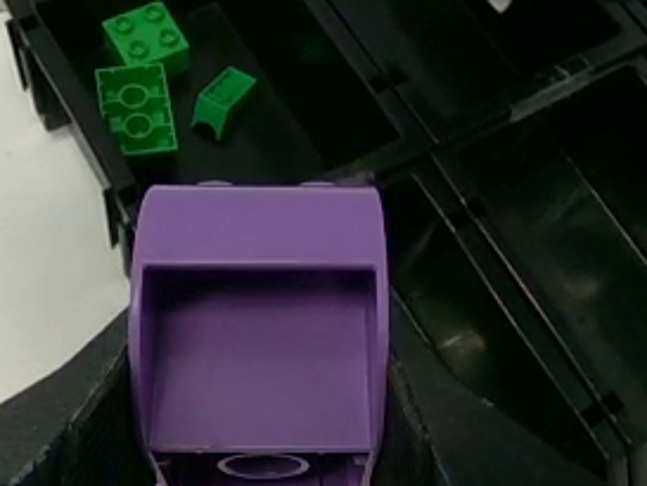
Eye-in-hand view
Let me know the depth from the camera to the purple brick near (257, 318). 120 millimeters
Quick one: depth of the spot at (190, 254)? 116 millimeters
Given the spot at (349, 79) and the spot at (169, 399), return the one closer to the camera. the spot at (169, 399)
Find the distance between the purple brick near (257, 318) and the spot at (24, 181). 334 millimeters
